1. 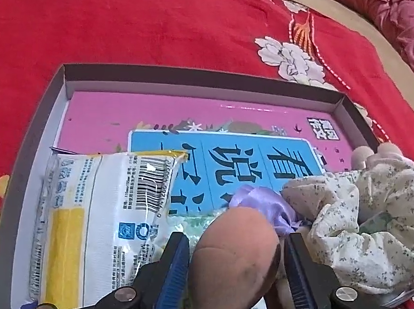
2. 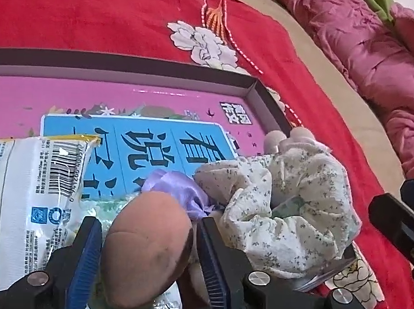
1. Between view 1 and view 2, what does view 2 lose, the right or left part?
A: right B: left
B
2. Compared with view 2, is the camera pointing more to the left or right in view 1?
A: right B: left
B
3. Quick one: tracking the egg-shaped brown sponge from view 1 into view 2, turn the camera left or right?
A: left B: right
A
